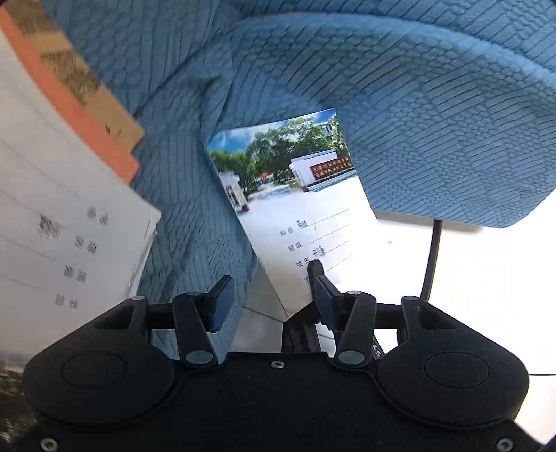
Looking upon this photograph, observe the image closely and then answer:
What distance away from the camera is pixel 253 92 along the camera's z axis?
0.908 ft

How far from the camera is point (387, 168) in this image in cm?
37.5

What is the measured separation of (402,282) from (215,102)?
504 mm

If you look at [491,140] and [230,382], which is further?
[491,140]

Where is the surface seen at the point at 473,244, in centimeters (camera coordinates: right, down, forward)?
(47.6, 5.0, 49.9)

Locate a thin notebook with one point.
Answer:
(295, 194)

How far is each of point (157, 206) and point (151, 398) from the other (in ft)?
0.551

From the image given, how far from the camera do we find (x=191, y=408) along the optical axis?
0.141 ft

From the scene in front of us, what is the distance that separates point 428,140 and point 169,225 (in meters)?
0.321

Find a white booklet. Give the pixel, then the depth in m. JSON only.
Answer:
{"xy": [52, 226], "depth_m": 0.101}

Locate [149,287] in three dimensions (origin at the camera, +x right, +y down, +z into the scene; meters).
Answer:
(-0.105, 0.053, 0.197)

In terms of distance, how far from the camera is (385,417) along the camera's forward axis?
39mm

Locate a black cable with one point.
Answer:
(431,257)

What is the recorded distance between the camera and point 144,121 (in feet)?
0.496

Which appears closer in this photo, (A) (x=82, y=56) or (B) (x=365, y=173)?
(A) (x=82, y=56)

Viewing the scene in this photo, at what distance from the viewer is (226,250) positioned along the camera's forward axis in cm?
31.7

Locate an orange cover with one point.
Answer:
(70, 104)

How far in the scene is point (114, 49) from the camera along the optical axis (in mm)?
106

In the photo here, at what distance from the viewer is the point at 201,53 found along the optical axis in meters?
0.179

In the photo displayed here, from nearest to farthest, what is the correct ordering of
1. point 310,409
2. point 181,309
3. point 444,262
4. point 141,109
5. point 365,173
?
1. point 310,409
2. point 181,309
3. point 141,109
4. point 365,173
5. point 444,262

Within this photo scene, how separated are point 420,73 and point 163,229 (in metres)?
0.287
